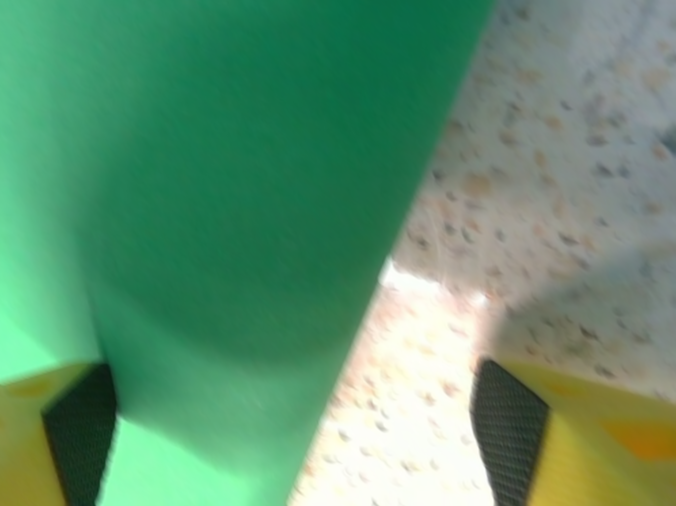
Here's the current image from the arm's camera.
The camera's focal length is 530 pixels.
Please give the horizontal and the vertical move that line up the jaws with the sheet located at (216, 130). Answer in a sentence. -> Centering the claw on the sheet located at (216, 130) means moving it 0.5 inches to the left and 1.7 inches up.
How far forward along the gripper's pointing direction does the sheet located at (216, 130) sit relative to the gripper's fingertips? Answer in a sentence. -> In the pointing direction, the distance still to close between the jaws and the sheet located at (216, 130) is 0.5 inches.
